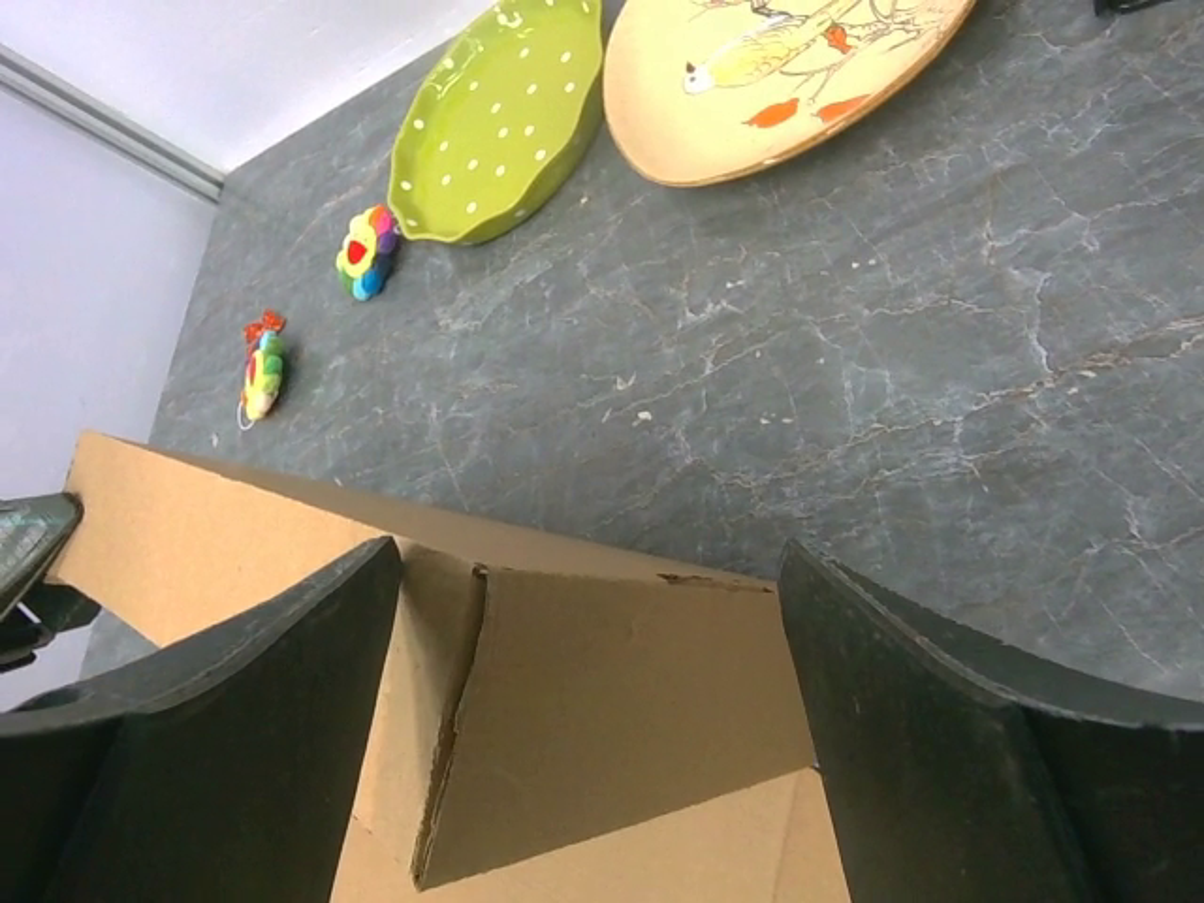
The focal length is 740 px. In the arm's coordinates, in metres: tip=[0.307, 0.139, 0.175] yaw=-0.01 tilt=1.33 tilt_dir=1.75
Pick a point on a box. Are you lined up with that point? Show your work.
Box: at (591, 738)
Going straight down, the gripper lands at: (684, 589)
Offset right in the image ≈ -0.018 m
Offset up in the image ≈ -0.033 m
Image right, in the arm's axes = (cos(yaw), sin(yaw)) = (cos(-0.01), sin(-0.01)) = (1.000, -0.010)
Image up, in the arm's axes = (-sin(yaw), cos(yaw)) = (0.010, 1.000)
Move = offset right * image right + offset up * image up = -0.018 * (1.000, -0.010) + (-0.033) * (0.010, 1.000) = (-0.018, -0.033) m
New position = tip + move = (0.307, 0.139) + (-0.018, -0.033) = (0.289, 0.106) m
Distance to move = sqrt((-0.018)^2 + (-0.033)^2) = 0.038 m
Lined up (within 0.02 m)? 0.038 >= 0.02, so no
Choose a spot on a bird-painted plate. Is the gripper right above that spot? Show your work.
Bird-painted plate: at (725, 89)
Going straight down, the gripper lands at: (684, 589)
Offset right in the image ≈ -0.021 m (measured parallel to the ground, though from here the point appears right of the landing spot)
Offset up in the image ≈ 0.281 m
Image right, in the arm's axes = (cos(yaw), sin(yaw)) = (cos(-0.01), sin(-0.01)) = (1.000, -0.010)
Image up, in the arm's axes = (-sin(yaw), cos(yaw)) = (0.010, 1.000)
Move = offset right * image right + offset up * image up = -0.021 * (1.000, -0.010) + 0.281 * (0.010, 1.000) = (-0.018, 0.281) m
New position = tip + move = (0.307, 0.139) + (-0.018, 0.281) = (0.289, 0.420) m
Distance to move = sqrt((-0.018)^2 + 0.281^2) = 0.282 m
Lined up (within 0.02 m)? 0.282 >= 0.02, so no
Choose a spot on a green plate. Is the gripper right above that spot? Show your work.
Green plate: at (503, 117)
Going straight down, the gripper lands at: (684, 589)
Offset right in the image ≈ -0.180 m
Offset up in the image ≈ 0.362 m
Image right, in the arm's axes = (cos(yaw), sin(yaw)) = (cos(-0.01), sin(-0.01)) = (1.000, -0.010)
Image up, in the arm's axes = (-sin(yaw), cos(yaw)) = (0.010, 1.000)
Move = offset right * image right + offset up * image up = -0.180 * (1.000, -0.010) + 0.362 * (0.010, 1.000) = (-0.176, 0.364) m
New position = tip + move = (0.307, 0.139) + (-0.176, 0.364) = (0.131, 0.503) m
Distance to move = sqrt((-0.176)^2 + 0.364^2) = 0.404 m
Lined up (within 0.02 m)? 0.404 >= 0.02, so no
